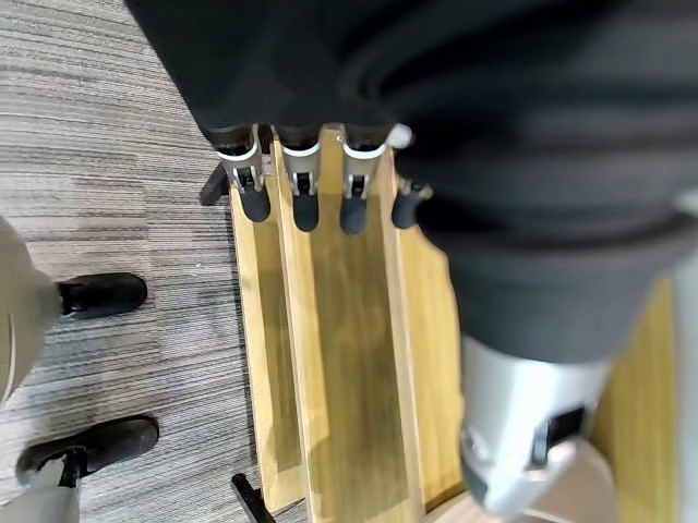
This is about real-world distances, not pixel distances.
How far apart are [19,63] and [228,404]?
0.602m

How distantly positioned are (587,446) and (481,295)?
1.158ft

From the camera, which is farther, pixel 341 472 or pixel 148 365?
pixel 148 365

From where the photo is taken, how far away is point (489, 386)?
6.7cm

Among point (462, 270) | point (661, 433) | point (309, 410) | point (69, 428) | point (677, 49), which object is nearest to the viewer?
point (677, 49)

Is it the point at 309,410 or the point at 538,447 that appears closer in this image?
the point at 538,447

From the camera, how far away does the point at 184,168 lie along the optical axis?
57.3 cm

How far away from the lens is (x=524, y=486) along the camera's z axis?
0.075m

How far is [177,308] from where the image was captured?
565 millimetres

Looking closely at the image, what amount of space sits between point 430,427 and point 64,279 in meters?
0.553

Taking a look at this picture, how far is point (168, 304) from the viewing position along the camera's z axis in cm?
56.0

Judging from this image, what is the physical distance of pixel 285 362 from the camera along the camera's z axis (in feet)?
1.819

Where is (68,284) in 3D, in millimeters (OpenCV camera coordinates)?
(-399, 6, 469)

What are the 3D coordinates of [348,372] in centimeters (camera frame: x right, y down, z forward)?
(-1.1, 11.1, 41.1)

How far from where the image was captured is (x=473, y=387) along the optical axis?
0.069 m

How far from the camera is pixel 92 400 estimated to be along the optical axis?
50.8 cm

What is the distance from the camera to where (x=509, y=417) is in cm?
6.7

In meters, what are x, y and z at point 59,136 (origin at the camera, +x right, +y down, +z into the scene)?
(-0.435, -0.211, 0.493)

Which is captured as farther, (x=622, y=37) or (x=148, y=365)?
(x=148, y=365)

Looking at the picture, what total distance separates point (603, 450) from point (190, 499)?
1.990 ft

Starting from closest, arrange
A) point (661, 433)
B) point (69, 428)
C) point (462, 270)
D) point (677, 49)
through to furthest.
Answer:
point (677, 49), point (462, 270), point (661, 433), point (69, 428)

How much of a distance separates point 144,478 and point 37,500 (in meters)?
0.192
